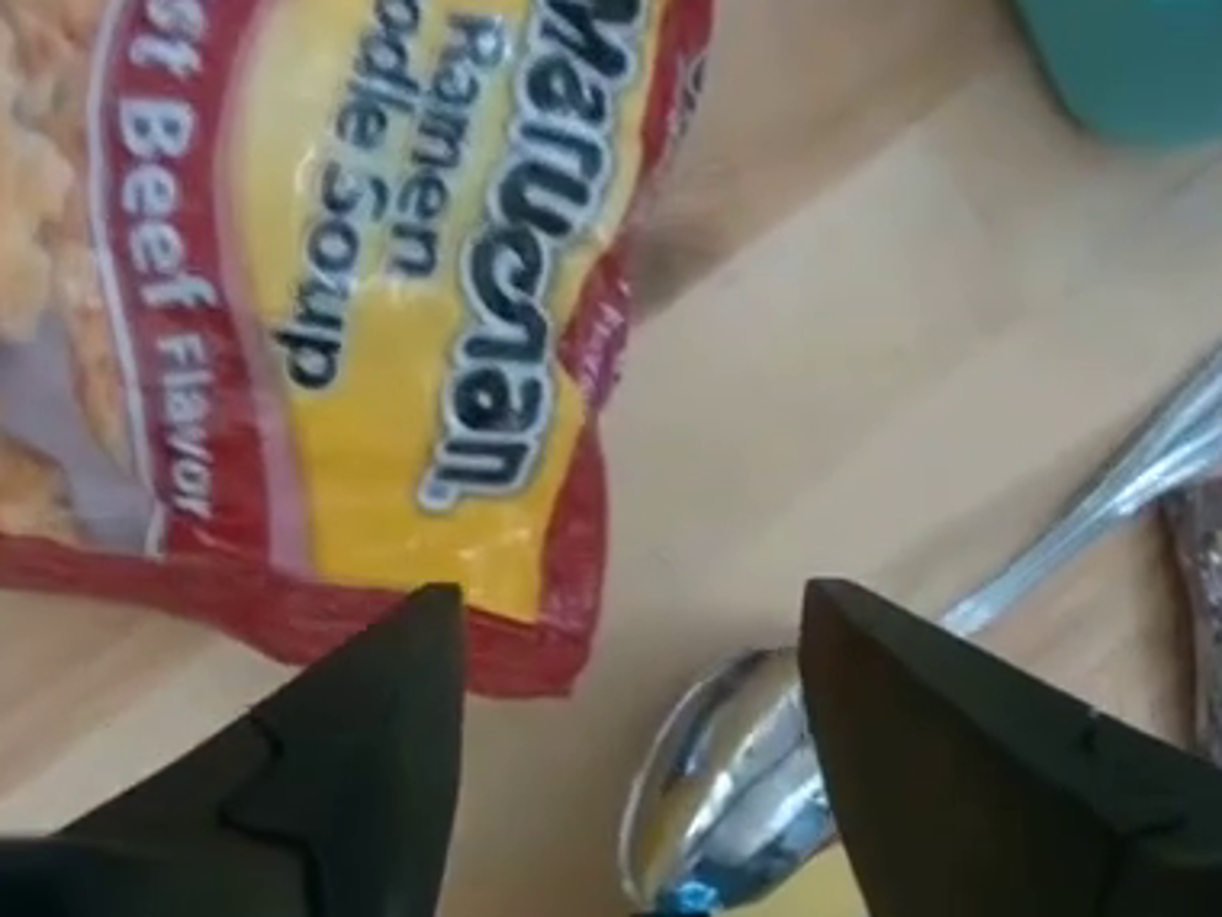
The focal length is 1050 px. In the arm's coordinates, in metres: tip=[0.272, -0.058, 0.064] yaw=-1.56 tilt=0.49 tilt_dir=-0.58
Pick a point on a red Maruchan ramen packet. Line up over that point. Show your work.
Red Maruchan ramen packet: at (258, 213)
Where the gripper would land: (550, 598)
Gap right in the image ≈ -0.040 m
Gap up in the image ≈ 0.048 m
Image right, in the arm's axes = (cos(yaw), sin(yaw)) = (cos(-1.56), sin(-1.56)) = (0.011, -1.000)
Image up, in the arm's axes = (-sin(yaw), cos(yaw)) = (1.000, 0.011)
Move = gap right × image right + gap up × image up = -0.040 × (0.011, -1.000) + 0.048 × (1.000, 0.011) = (0.048, 0.041) m
Goal = tip + move = (0.272, -0.058) + (0.048, 0.041) = (0.320, -0.017) m
Length of the move = √(0.048² + 0.041²) = 0.063 m
Already lined up (within 0.02 m)? 0.063 ≥ 0.02, so no
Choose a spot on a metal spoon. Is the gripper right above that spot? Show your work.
Metal spoon: at (725, 777)
Where the gripper would land: (550, 598)
Gap right in the image ≈ 0.033 m
Gap up in the image ≈ -0.030 m
Image right, in the arm's axes = (cos(yaw), sin(yaw)) = (cos(-1.56), sin(-1.56)) = (0.011, -1.000)
Image up, in the arm's axes = (-sin(yaw), cos(yaw)) = (1.000, 0.011)
Move = gap right × image right + gap up × image up = 0.033 × (0.011, -1.000) + (-0.030) × (1.000, 0.011) = (-0.030, -0.033) m
Goal = tip + move = (0.272, -0.058) + (-0.030, -0.033) = (0.242, -0.091) m
Length of the move = √((-0.030)² + (-0.033)²) = 0.045 m
Lined up (within 0.02 m)? 0.045 ≥ 0.02, so no
